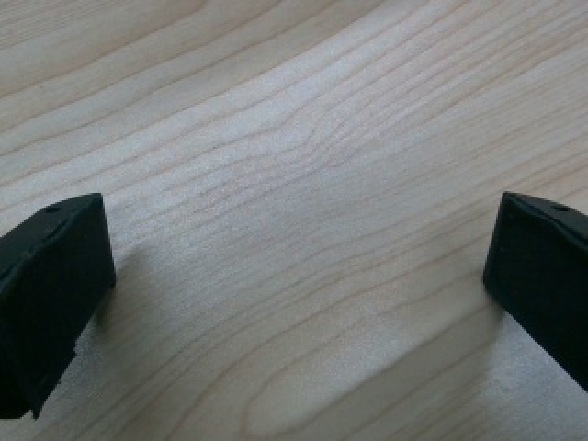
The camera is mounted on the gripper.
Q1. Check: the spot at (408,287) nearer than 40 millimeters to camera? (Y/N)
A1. N

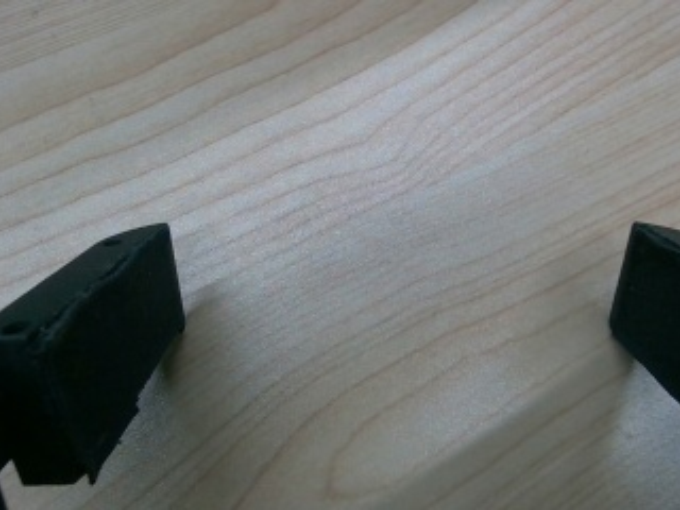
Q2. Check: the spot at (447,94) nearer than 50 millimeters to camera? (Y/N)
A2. N

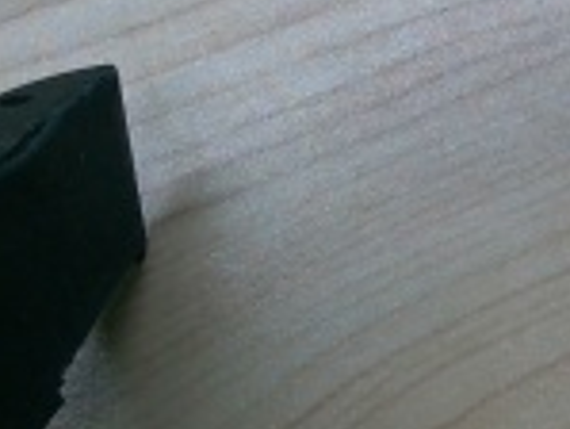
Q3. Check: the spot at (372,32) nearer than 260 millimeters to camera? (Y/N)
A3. Y

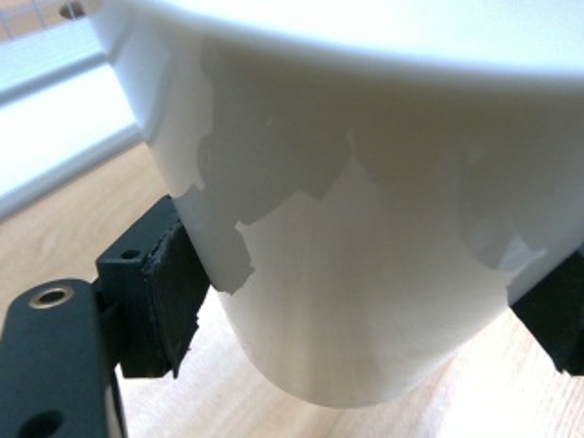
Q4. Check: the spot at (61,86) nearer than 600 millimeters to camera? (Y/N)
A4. Y

